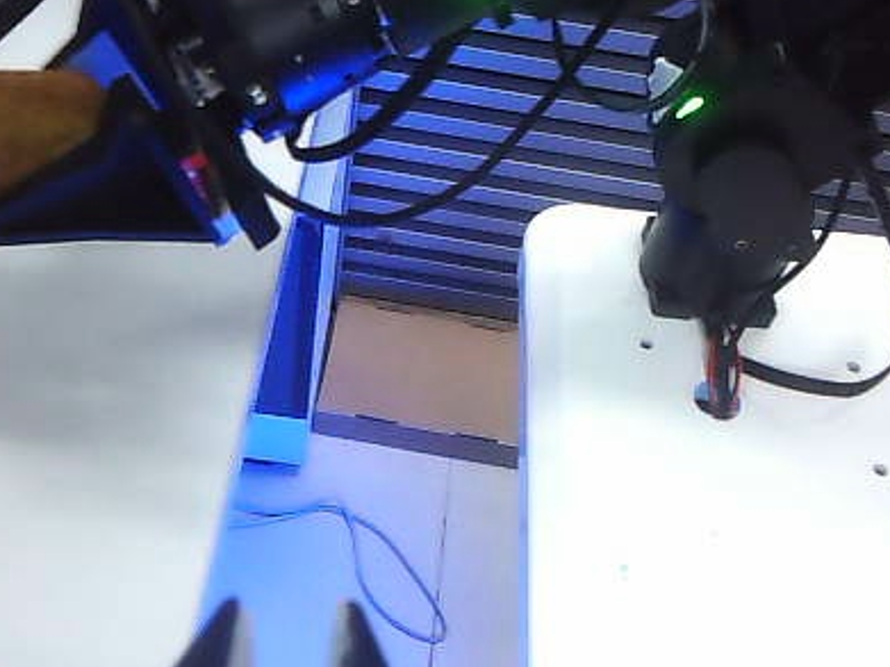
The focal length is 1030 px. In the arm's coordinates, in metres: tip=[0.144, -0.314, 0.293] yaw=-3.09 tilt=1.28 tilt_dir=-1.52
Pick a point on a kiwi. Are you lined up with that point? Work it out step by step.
Kiwi: pixel (5, 133)
Going straight down, the gripper lands: below the image
Gap right in the image ≈ -0.117 m
Gap up in the image ≈ 0.212 m
Image right, in the arm's axes = (cos(yaw), sin(yaw)) = (cos(-3.09), sin(-3.09)) = (-0.999, -0.052)
Image up, in the arm's axes = (-sin(yaw), cos(yaw)) = (0.052, -0.999)
Move = gap right × image right + gap up × image up = -0.117 × (-0.999, -0.052) + 0.212 × (0.052, -0.999) = (0.128, -0.206) m
Goal = tip + move = (0.144, -0.314) + (0.128, -0.206) = (0.272, -0.520) m
Distance to move = √(0.128² + (-0.206)²) = 0.243 m
Lined up (within 0.02 m)? 0.243 ≥ 0.02, so no
